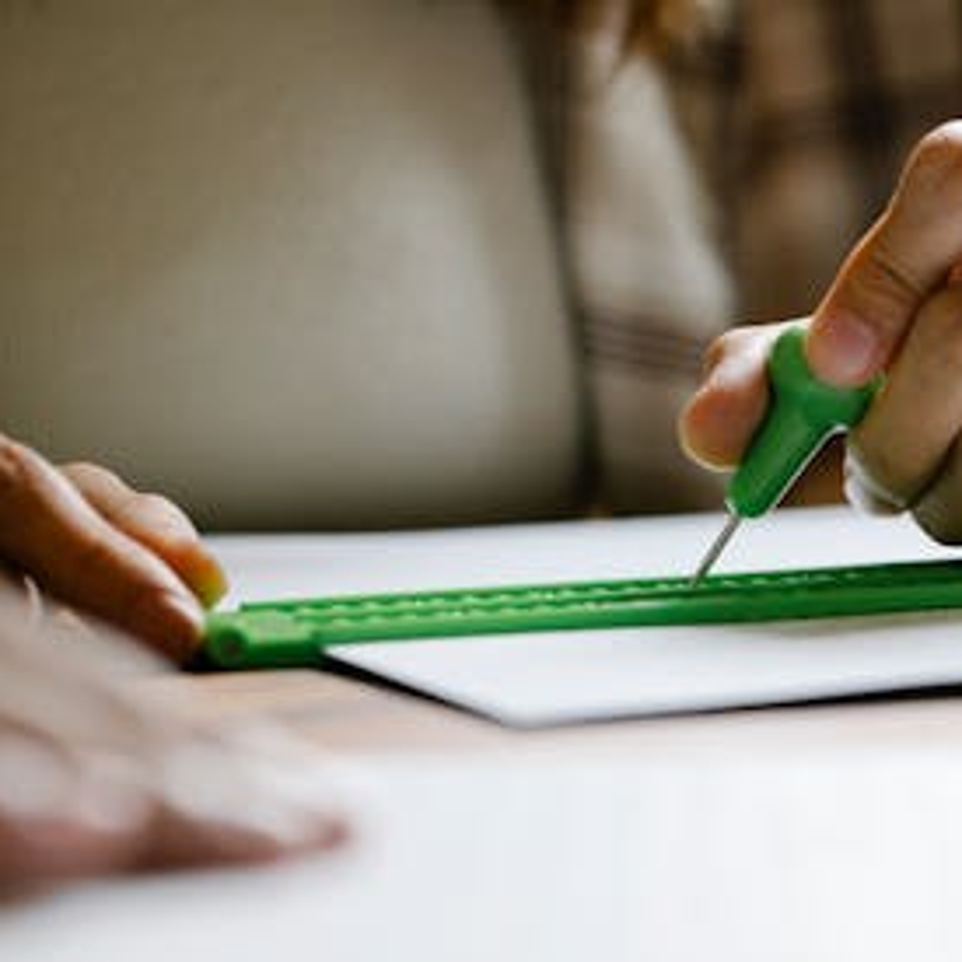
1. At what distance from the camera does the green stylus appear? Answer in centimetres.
49.3 cm
